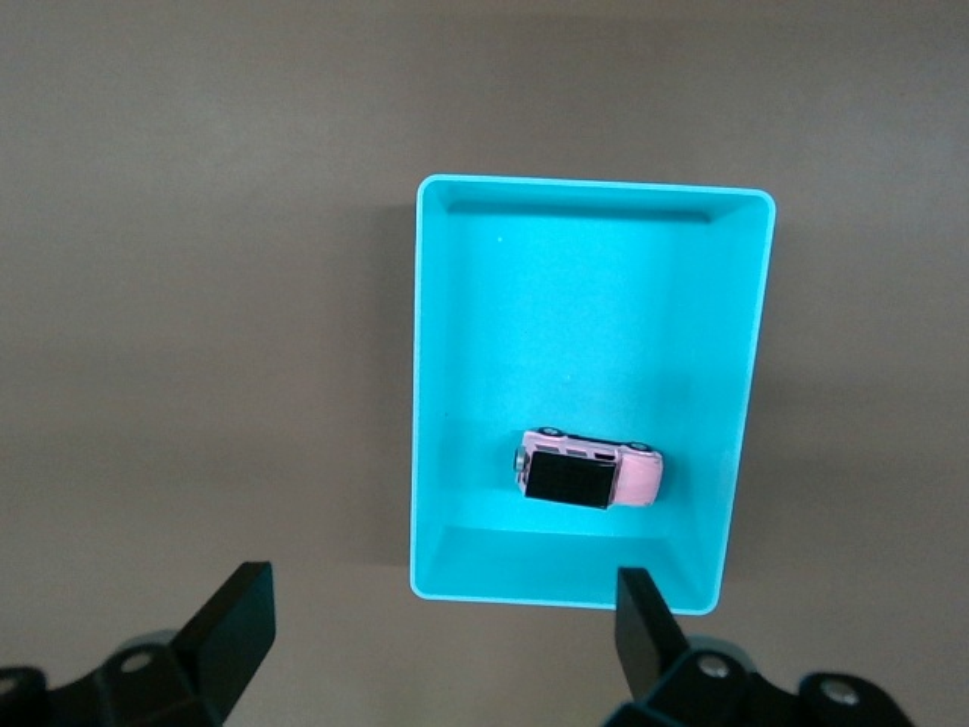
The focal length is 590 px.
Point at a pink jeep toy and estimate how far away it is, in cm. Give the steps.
Position in the image: (563, 468)
Edge pixels: (516, 458), (659, 481)
Span in pixels = √((659 − 516)² + (481 − 458)²) = 145 px
Physical span ≈ 12.5 cm
Distance from the camera = focal length × physical span / span in pixels = 590 × 12.5 / 145 = 50.9 cm
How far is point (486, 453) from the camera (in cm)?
53.6
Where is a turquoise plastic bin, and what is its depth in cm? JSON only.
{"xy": [591, 309], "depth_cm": 50.4}
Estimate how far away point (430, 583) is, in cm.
46.8
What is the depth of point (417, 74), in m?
0.468
